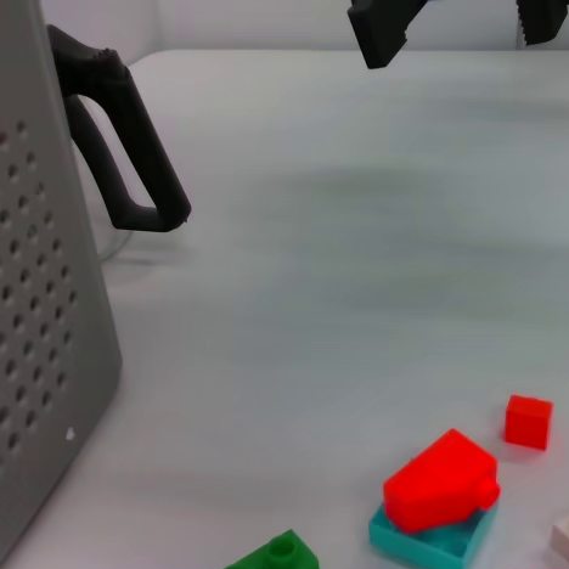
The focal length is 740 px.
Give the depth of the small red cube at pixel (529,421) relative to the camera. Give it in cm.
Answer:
Depth: 26.6 cm.
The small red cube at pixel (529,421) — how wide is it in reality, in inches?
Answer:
Something like 0.6 in.
